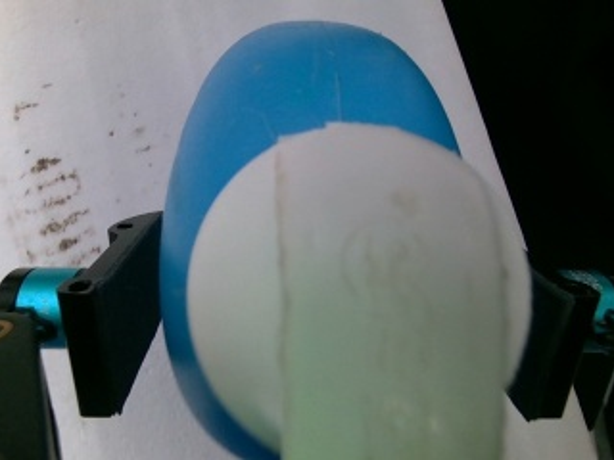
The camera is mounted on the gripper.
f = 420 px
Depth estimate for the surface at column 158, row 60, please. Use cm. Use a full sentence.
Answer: In this image, the depth of the surface at column 158, row 60 is roughly 22.4 centimetres.
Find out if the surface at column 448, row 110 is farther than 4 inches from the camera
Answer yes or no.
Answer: yes
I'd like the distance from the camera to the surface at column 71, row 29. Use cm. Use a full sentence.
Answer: The surface at column 71, row 29 lies at roughly 21.9 centimetres from the camera.
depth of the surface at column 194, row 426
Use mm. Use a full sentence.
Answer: The estimated depth of the surface at column 194, row 426 from the camera is 219 millimetres.
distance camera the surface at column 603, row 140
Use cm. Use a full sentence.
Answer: The range from the camera to the surface at column 603, row 140 is 30.3 centimetres.
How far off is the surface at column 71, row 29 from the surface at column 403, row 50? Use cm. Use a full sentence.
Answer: As the crow flies, the surface at column 403, row 50 to the surface at column 71, row 29 is 18.4 centimetres.
